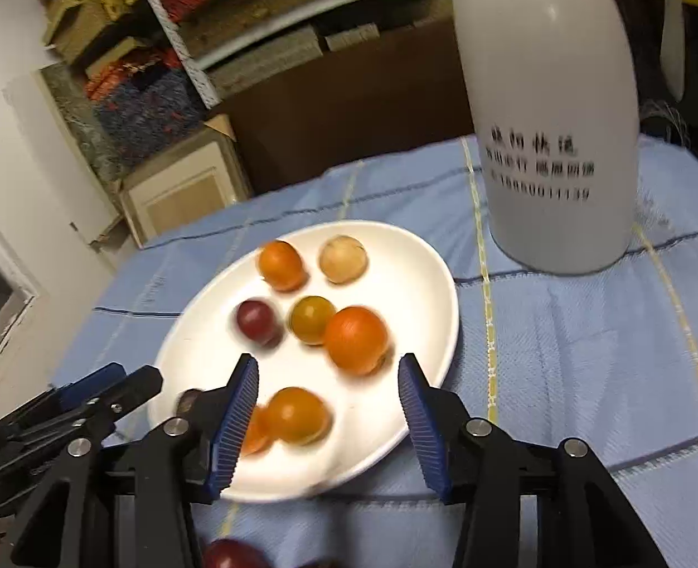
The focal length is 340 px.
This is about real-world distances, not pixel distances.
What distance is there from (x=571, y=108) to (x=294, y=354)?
264 millimetres

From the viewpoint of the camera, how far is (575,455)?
0.065 metres

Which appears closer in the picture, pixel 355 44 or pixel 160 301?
pixel 160 301

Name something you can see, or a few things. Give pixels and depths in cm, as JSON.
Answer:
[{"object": "blurred orange", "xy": [357, 340], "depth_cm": 20.5}, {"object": "plum", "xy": [256, 322], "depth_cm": 25.9}, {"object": "jug", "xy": [545, 118], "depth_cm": 16.2}]

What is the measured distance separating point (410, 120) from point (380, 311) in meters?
0.828

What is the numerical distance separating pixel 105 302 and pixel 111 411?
0.473 meters

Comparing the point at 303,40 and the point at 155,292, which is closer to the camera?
the point at 155,292

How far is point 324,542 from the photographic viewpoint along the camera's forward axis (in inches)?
6.24

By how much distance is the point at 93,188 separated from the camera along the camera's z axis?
44.58 inches

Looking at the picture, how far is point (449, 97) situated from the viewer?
2.773 ft

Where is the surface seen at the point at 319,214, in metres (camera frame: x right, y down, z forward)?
(-0.037, -0.087, 0.426)

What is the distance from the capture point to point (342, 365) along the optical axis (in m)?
0.212

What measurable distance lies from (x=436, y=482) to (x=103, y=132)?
1716mm

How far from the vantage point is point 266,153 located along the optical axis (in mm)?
1044

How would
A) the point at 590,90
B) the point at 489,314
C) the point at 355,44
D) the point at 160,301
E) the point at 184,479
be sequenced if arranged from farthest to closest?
the point at 355,44, the point at 160,301, the point at 489,314, the point at 590,90, the point at 184,479

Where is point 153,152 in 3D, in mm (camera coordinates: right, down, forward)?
(-825, -555, 1206)

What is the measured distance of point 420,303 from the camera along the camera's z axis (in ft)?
0.813

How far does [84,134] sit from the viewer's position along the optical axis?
1.056 meters
